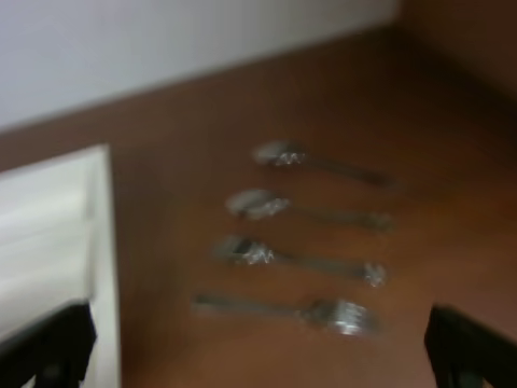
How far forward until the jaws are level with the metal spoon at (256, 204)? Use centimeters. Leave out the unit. 31.1
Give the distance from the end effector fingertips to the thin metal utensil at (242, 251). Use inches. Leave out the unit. 11.5
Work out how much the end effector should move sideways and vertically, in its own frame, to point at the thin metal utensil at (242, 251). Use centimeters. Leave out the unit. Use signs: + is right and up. (-1.5, -14.7)
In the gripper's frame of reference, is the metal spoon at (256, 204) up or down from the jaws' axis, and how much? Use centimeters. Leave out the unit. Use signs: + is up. -11.9
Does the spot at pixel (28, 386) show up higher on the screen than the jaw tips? no
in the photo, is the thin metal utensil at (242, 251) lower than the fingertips no
